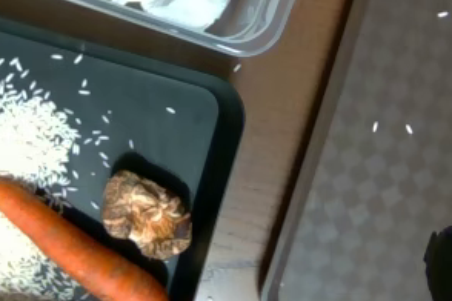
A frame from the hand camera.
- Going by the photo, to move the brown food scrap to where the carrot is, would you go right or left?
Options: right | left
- left
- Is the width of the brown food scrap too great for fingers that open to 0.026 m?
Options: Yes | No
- Yes
